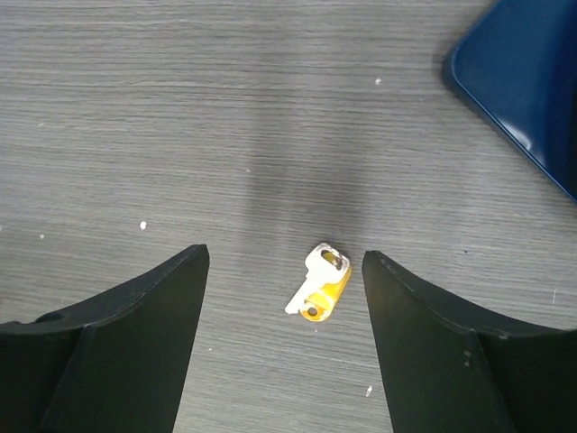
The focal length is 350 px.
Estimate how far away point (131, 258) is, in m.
0.240
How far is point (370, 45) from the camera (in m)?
0.194
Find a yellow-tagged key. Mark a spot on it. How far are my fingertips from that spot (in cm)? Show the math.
Where the fingertips would meet: pixel (283, 258), depth: about 14.9 cm
Yellow-tagged key: pixel (315, 299), depth: about 22.1 cm
Forward = object depth - fingertip depth = 22.1 - 14.9 = 7.2 cm
Right of the fingertips: about 1.9 cm
Down from the fingertips: about 3.5 cm
Total distance = sqrt(forward^2 + right^2 + down^2) = sqrt(7.2^2 + 1.9^2 + 3.5^2) = 8.2 cm
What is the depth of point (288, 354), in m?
0.234
